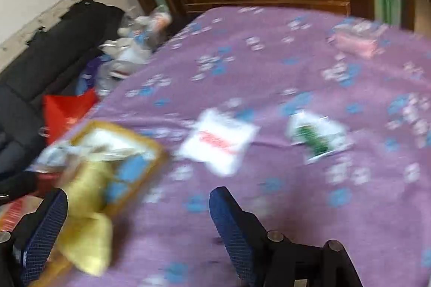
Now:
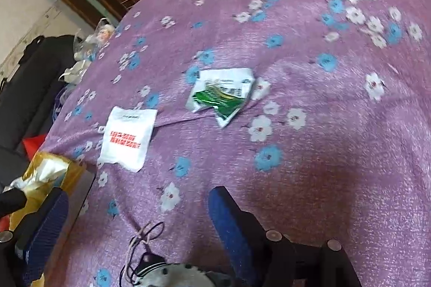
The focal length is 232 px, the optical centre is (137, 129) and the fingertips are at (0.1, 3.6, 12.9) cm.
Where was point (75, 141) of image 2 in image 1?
[147, 124]
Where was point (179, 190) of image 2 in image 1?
[266, 205]
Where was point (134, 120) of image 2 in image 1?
[232, 129]
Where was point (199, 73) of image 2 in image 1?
[296, 110]
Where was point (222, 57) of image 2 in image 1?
[312, 103]
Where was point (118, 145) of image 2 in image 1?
[210, 146]
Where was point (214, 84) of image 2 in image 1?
[311, 126]
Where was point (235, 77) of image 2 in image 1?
[328, 128]
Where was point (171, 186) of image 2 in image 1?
[259, 199]
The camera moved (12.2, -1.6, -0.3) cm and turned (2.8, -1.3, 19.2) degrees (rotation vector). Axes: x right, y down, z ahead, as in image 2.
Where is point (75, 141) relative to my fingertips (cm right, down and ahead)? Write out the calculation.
Match in image 1: (147, 124)
Lens distortion: small
With the camera's turn undone = (147, 124) rotated by (-2.8, 1.3, -19.2) degrees = (152, 131)
Parallax in x = 152 − 75 = 77 px
Pixels from centre = 152 − 137 = 15 px
Depth = (focal length × move right − pixels from centre × move ahead) / parallax = (232 × 12.2 − 15 × (-0.3)) / 77 = (2830.4 − (-4.5)) / 77 = 2834.9 / 77 = 36.8 cm
Right of the camera ≈ -10.1 cm
Down from the camera ≈ 2.0 cm
From the fingertips = (right, down, depth) − fingertips = (-10.1, 2.0, 36.8) − (0.1, 3.6, 12.9) = (-10.2, -1.6, 23.9) cm
Between the fingers? no
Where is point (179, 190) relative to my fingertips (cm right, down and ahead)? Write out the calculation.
Match in image 1: (266, 205)
Lens distortion: too large to triangulate
Estimated depth ≈ 19.8 cm
Right of the camera ≈ 3.7 cm
Down from the camera ≈ 5.4 cm
From the fingertips = (right, down, depth) − fingertips = (3.7, 5.4, 19.8) − (0.1, 3.6, 12.9) = (3.6, 1.8, 6.9) cm
Between the fingers? no
